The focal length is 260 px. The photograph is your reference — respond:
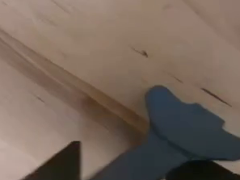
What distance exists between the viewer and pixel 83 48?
9.2 cm

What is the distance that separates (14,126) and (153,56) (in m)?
0.067

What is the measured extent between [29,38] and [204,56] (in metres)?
0.060

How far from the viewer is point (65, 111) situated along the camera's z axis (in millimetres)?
105

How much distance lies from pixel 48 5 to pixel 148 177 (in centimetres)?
6.6

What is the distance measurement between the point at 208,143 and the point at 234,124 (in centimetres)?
1.7

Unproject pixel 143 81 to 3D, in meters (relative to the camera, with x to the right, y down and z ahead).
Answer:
(0.008, -0.003, 0.096)

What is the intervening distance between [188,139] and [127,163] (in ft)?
0.072

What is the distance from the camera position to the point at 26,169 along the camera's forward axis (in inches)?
4.87

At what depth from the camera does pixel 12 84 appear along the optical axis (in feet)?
0.333

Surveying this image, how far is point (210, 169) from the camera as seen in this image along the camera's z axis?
0.077 m

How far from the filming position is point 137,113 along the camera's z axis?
10.2 cm

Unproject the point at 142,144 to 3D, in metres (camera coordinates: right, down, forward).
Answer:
(0.008, 0.019, 0.090)

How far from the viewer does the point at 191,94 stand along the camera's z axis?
0.096m

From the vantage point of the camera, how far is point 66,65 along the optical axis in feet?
0.313

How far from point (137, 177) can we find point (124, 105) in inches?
1.10

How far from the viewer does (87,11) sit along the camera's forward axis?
0.283 feet

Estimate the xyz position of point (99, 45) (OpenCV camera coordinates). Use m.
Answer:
(-0.007, -0.015, 0.091)
